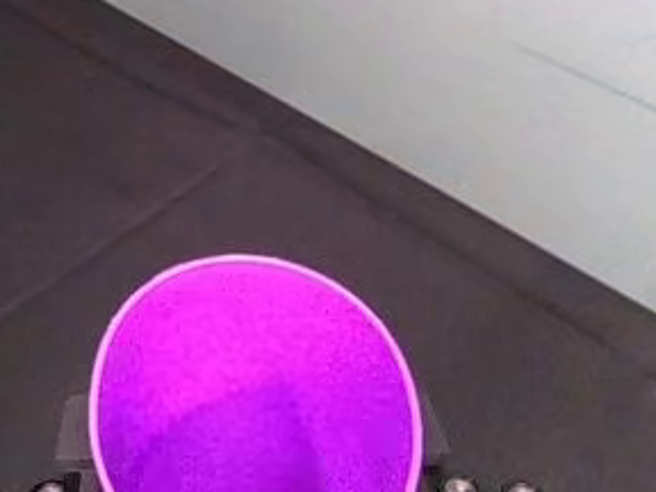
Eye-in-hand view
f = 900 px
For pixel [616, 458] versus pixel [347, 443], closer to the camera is pixel [347, 443].
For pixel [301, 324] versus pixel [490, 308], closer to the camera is pixel [301, 324].
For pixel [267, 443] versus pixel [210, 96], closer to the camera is pixel [267, 443].
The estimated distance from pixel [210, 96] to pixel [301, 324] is 34 centimeters.
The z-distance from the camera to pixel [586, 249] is 76 centimeters.
